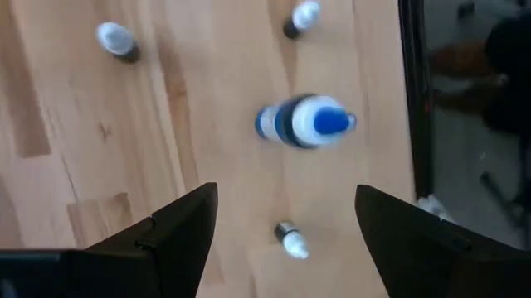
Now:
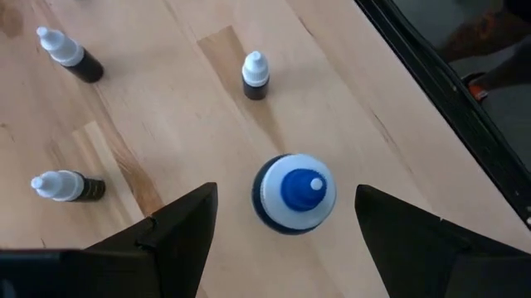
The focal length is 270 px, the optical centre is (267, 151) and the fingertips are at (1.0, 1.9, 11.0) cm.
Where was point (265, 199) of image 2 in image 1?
[299, 121]
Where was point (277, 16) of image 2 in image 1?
out of view
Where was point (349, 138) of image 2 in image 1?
[341, 94]
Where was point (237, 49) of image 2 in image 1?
out of view
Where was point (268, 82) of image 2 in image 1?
[307, 29]
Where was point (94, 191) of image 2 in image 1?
[134, 56]
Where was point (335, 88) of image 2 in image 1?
[348, 56]
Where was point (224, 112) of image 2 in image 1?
[261, 37]
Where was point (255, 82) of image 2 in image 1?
[301, 26]
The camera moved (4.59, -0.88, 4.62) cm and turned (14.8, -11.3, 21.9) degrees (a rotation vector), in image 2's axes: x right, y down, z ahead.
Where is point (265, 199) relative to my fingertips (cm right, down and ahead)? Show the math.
Match in image 1: (299, 121)
Lens distortion: small
Corrected for the turn = (299, 121) rotated by (-14.8, 11.3, -21.9) degrees = (353, 169)
Parallax in x = 353 - 265 = 88 px
Pixels from centre = 353 - 267 = 86 px
Depth = (focal length * move right - pixels from centre * move ahead) / parallax = (270 * 4.59 - 86 * 4.62) / 88 = (1239.3 - 397.32) / 88 = 841.98 / 88 = 9.6 cm
Right of the camera = (x - centre x) * depth / focal length = (265 - 267) * 9.6 / 270 = -0.1 cm
Down from the camera = (y - centre y) * depth / focal length = (199 - 151) * 9.6 / 270 = 1.7 cm
Offset = (right, down, depth) - fingertips = (-0.1, 1.7, 9.6) - (1.0, 1.9, 11.0) = (-1.1, -0.2, -1.4) cm
Between the fingers? yes
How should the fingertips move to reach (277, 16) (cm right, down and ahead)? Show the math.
Match in image 1: out of view, so can't triangulate
Depth by eye ≈ 21.8 cm
Right of the camera = (x - centre x) * depth / focal length = (277 - 267) * 21.8 / 270 = 0.8 cm
Down from the camera = (y - centre y) * depth / focal length = (16 - 151) * 21.8 / 270 = -10.9 cm
Offset = (right, down, depth) - fingertips = (0.8, -10.9, 21.8) - (1.0, 1.9, 11.0) = (-0.2, -12.8, 10.8) cm
Between the fingers? no
